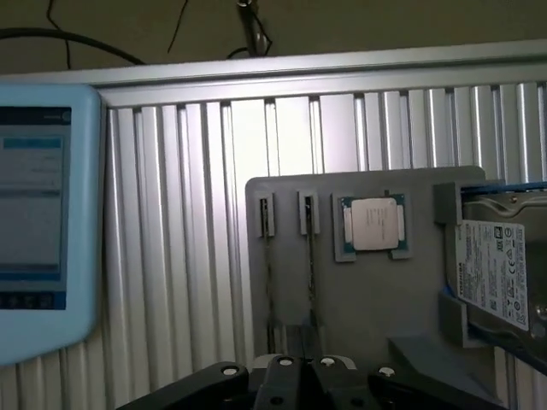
The distance from the tablet near <43, 214> to the drive near <500, 273> is 338 mm.
The camera is separated from the surface at <238, 250> by 301 mm.
The photo places the table near <189, 214> at a depth of 303 mm.
The camera depth at the drive near <500, 273> is 211 mm.
